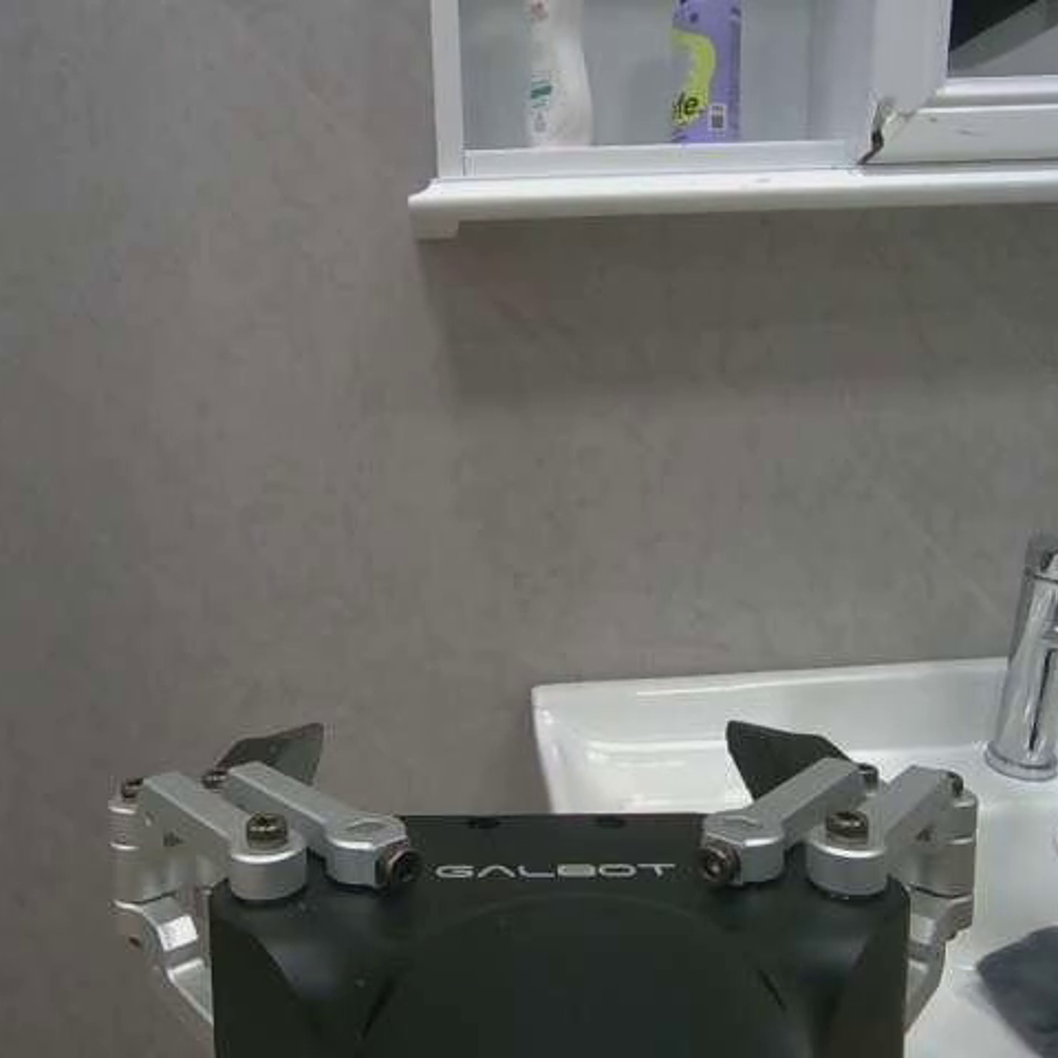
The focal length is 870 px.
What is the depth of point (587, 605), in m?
0.72
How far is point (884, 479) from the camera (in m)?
0.71
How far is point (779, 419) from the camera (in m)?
0.70
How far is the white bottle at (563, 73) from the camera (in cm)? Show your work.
Real size ≈ 3.6 cm
Edges: (531, 74), (586, 73)
Apparent size = √((586 − 531)² + (74 − 73)²) = 55 px
Distance from the camera = focal length × real size ÷ apparent size = 870 × 3.6 ÷ 55 = 56.9 cm
